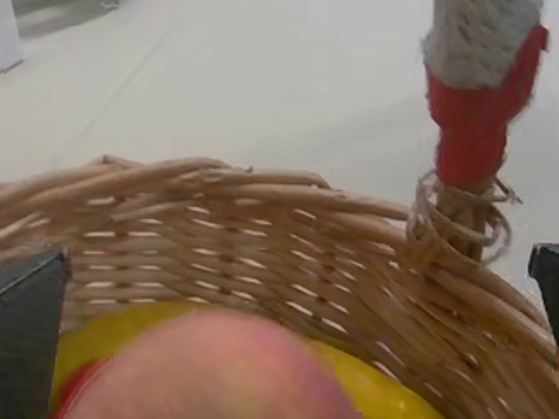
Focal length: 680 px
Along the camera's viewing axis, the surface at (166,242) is 9 inches out.
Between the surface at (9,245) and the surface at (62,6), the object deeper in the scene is the surface at (62,6).
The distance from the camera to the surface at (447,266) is 7 inches.
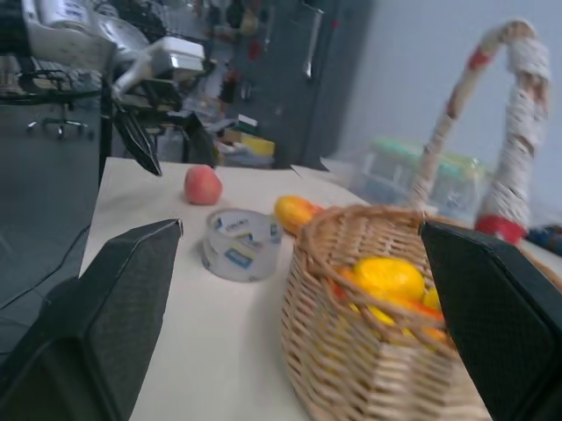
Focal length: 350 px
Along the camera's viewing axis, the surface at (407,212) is 14 inches out.
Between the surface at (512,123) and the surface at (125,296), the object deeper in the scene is the surface at (512,123).
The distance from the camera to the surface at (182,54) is 13 inches.
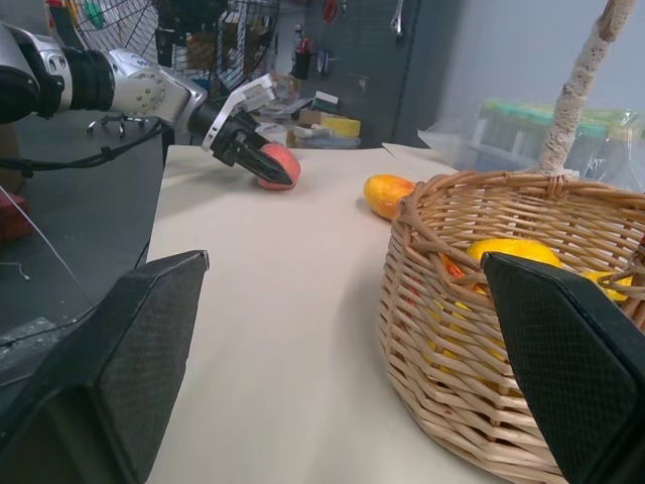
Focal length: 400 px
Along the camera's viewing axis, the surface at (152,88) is 17 inches out.
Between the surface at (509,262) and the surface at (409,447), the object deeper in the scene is the surface at (409,447).
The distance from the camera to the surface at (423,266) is 8 inches.
